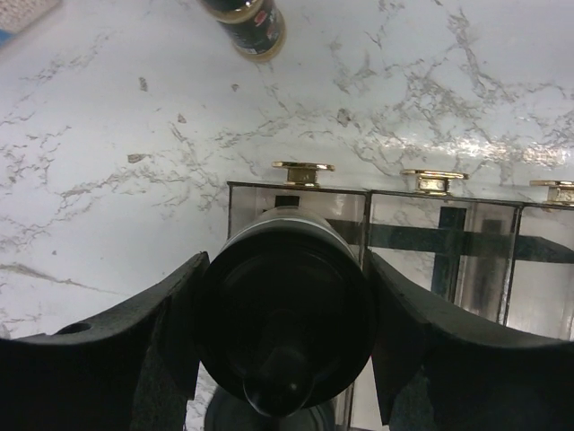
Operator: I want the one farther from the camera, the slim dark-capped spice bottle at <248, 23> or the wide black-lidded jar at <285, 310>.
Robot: The slim dark-capped spice bottle
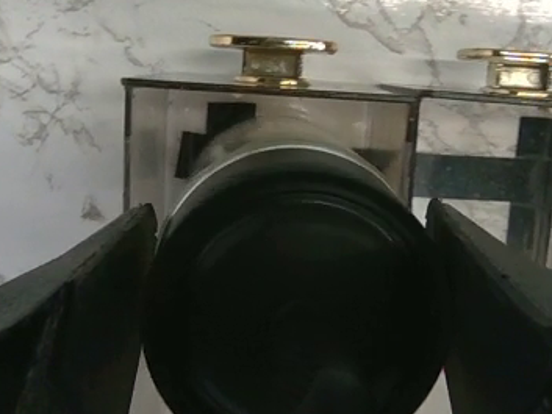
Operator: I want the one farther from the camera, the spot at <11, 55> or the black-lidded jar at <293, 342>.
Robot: The spot at <11, 55>
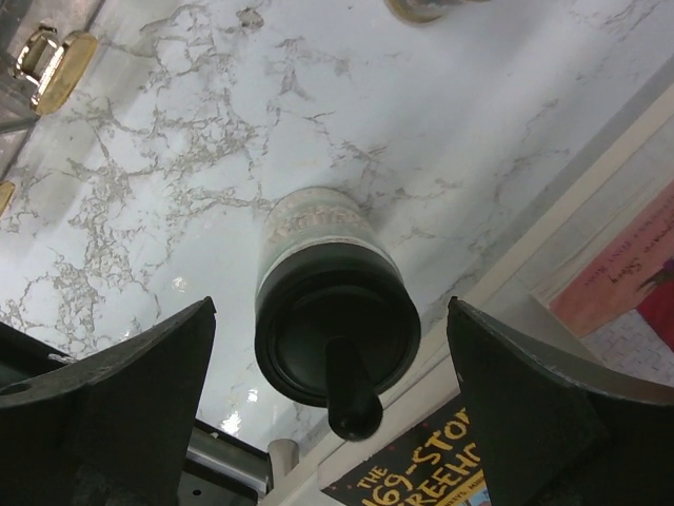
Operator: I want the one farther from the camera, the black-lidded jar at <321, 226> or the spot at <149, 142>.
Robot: The spot at <149, 142>
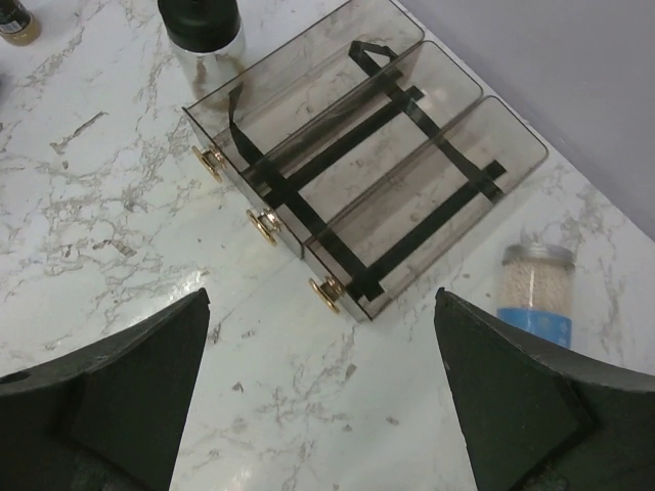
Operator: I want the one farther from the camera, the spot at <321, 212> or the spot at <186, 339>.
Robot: The spot at <321, 212>
